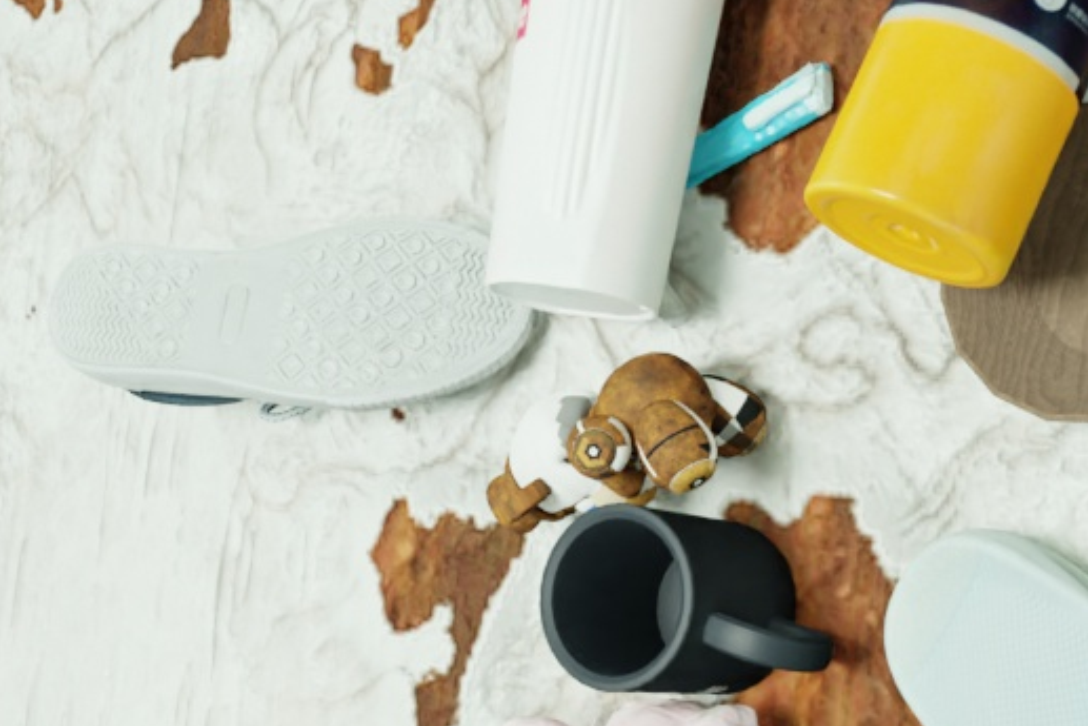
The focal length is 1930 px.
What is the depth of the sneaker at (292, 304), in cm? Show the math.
Opposite edges: (49, 313), (534, 313)
Physical span across the line of sight ≈ 22.4 cm
Span in pixels = 534 - 49 = 485 px
Depth = focal length * physical span / span in pixels = 1930 * 22.4 / 485 = 89.1 cm
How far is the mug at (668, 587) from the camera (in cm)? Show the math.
Opposite edges: (545, 635), (831, 637)
Physical span across the line of sight ≈ 11.0 cm
Span in pixels = sqrt((831 - 545)^2 + (637 - 635)^2) = 286 px
Depth = focal length * physical span / span in pixels = 1930 * 11.0 / 286 = 74.2 cm
